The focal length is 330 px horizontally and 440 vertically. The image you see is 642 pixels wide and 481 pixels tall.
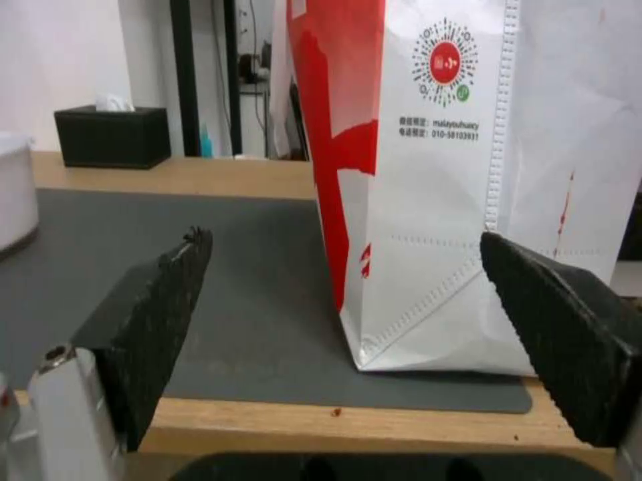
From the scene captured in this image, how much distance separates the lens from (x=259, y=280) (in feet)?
1.31

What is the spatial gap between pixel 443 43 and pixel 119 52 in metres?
0.86

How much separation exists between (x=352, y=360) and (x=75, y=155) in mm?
778

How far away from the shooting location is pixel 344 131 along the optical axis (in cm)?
26.2

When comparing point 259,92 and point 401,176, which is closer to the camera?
point 401,176

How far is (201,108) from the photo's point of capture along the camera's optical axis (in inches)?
45.54

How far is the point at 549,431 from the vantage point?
258mm

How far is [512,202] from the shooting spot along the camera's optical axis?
0.797ft

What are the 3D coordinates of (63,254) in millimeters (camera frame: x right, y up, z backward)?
(-357, -17, -446)

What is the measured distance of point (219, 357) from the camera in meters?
0.30

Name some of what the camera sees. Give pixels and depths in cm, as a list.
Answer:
- bag (428, 201): 24.8 cm

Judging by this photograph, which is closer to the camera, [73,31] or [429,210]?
[429,210]

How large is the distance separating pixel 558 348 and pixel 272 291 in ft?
1.05

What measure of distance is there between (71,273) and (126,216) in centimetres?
14.7

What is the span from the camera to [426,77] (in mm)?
232

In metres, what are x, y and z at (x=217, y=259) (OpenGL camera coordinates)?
(-0.140, -0.022, -0.437)

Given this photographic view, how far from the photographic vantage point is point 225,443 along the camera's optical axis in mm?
253

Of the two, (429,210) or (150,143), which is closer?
(429,210)
